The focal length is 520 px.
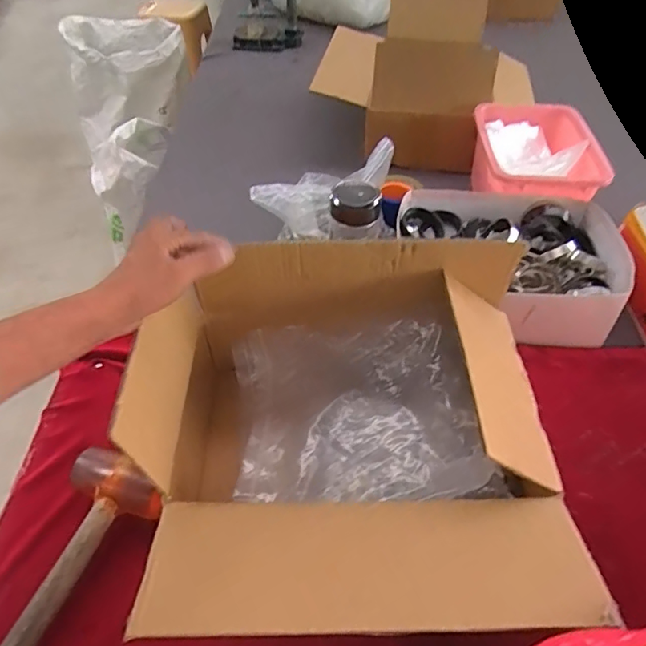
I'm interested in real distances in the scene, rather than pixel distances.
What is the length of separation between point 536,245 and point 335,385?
43.7cm

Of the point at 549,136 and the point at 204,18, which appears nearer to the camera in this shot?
the point at 549,136

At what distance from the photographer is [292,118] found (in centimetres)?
149.9

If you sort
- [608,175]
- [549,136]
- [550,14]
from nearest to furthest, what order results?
[608,175]
[549,136]
[550,14]

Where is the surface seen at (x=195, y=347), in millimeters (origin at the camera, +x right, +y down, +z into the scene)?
(-155, 30, 627)

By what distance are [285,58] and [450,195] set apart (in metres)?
0.936

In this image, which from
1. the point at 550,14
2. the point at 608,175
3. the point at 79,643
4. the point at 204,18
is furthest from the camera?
the point at 204,18

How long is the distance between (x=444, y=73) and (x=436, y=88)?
3.6cm

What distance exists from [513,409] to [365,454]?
0.165 meters

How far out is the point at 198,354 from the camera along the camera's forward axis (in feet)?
2.149

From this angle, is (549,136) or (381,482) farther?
(549,136)

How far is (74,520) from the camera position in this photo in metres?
0.576

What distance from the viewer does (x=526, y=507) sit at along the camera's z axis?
46.9 cm

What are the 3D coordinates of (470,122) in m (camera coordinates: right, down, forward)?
(0.291, -0.398, 1.025)

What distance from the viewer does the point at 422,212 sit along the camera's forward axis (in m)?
0.837

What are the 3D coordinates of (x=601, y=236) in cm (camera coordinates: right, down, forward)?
(44.5, -13.9, 82.7)

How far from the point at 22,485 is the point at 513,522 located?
1.764 feet

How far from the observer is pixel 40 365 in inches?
15.88

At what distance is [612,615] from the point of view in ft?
1.255

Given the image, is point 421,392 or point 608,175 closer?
point 421,392

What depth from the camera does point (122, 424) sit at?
414 millimetres

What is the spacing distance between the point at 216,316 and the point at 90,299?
0.212m

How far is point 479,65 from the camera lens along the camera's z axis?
116.6 centimetres
